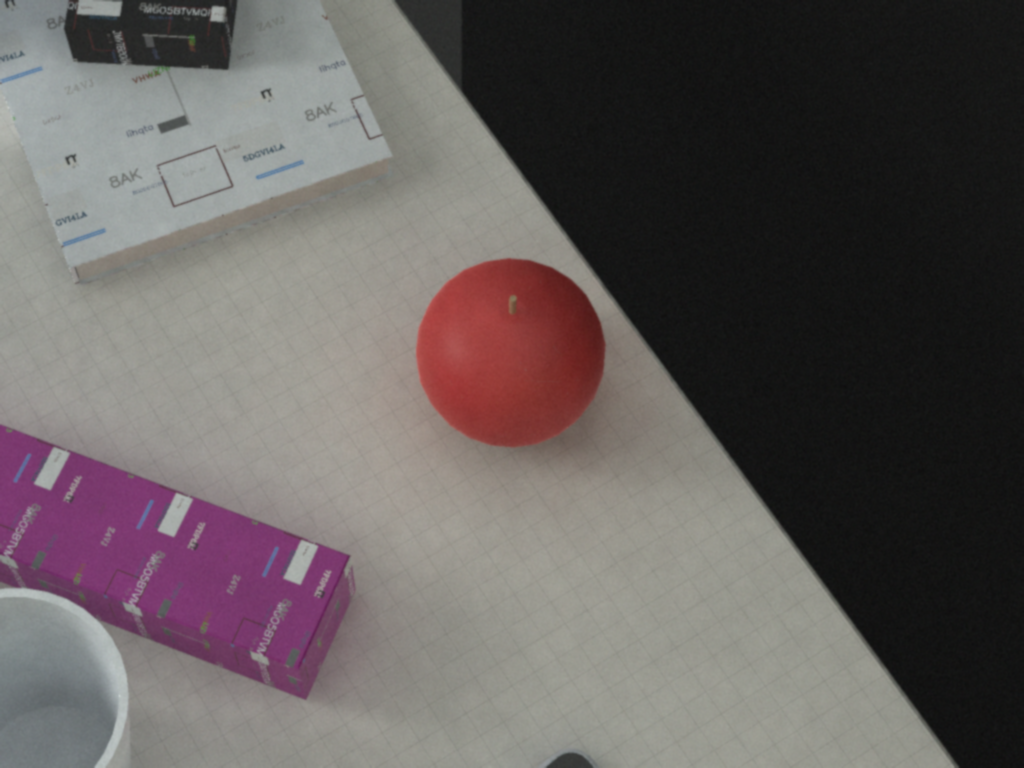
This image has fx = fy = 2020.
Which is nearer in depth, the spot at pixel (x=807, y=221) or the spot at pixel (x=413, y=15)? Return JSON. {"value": "spot at pixel (x=807, y=221)"}
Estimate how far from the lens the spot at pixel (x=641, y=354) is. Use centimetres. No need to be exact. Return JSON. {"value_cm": 82}
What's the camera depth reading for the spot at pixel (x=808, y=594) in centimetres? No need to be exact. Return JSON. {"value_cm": 78}
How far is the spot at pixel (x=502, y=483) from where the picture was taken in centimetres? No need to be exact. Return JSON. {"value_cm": 79}
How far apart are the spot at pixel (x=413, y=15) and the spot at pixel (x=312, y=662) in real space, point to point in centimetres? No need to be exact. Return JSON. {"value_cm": 128}
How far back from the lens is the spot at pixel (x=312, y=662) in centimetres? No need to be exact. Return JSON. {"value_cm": 74}
